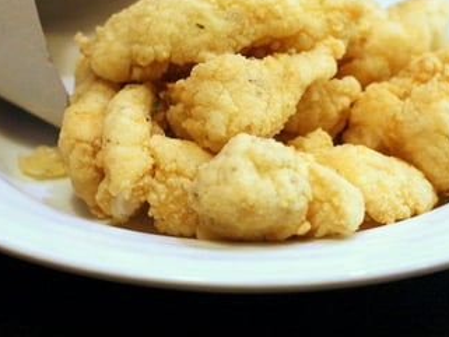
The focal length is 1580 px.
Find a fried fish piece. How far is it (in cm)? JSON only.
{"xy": [211, 27], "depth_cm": 53.1}
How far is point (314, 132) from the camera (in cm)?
54.0
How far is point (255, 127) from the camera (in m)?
0.506
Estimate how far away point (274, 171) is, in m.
0.473
